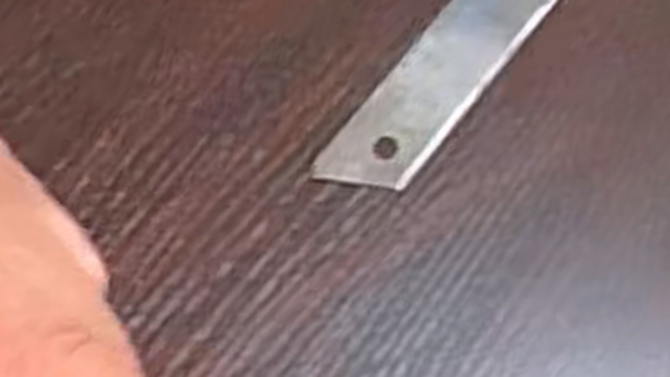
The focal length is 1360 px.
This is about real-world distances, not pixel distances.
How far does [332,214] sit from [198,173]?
2.9cm

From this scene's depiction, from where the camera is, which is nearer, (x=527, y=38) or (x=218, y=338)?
(x=218, y=338)

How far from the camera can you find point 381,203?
0.929ft

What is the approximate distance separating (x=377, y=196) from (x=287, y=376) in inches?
1.69

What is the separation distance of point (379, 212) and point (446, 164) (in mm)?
18

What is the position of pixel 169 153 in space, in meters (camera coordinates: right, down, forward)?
(-0.034, -0.007, 0.284)

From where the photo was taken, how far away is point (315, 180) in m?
0.28

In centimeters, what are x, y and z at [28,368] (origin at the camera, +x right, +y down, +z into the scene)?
(-4.4, 2.6, 19.6)

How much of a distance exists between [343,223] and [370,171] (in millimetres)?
13

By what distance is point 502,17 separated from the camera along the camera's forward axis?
0.983ft

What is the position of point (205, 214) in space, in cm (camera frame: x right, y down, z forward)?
(-2.6, 0.5, 27.9)

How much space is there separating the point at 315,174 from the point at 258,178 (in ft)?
0.04

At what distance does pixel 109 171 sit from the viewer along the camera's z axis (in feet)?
0.93

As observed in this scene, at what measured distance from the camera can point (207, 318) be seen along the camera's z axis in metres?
0.27

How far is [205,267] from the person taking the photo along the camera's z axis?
0.904 feet

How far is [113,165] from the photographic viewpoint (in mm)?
282

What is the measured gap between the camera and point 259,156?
0.28 m

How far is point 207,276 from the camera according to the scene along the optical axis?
0.28 meters

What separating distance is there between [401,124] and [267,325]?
5.2 cm
